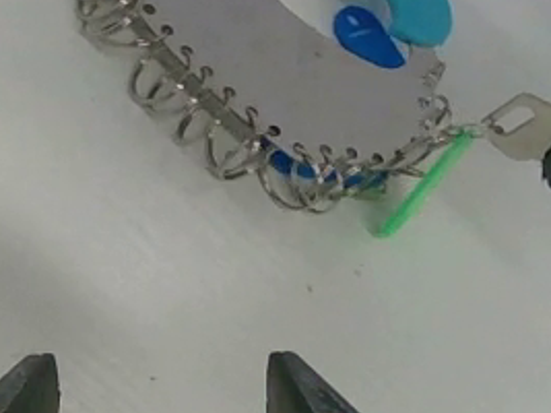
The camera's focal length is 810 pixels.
### is the spot at pixel <358, 234> closer than 6.1 inches to the camera
Return a boolean.
False

### I need to know if the spot at pixel <411, 56> is closer than 30 inches to the camera. Return a boolean.
True

### Find the real distance, not the image one, between the spot at pixel <547, 116> and the spot at pixel <153, 397>. Measure in inches. Leave out the unit.
5.6

### Estimate the true distance between the spot at pixel <411, 56> and the spot at pixel <384, 407>. Measure in inches. Leave out the unit.
5.3

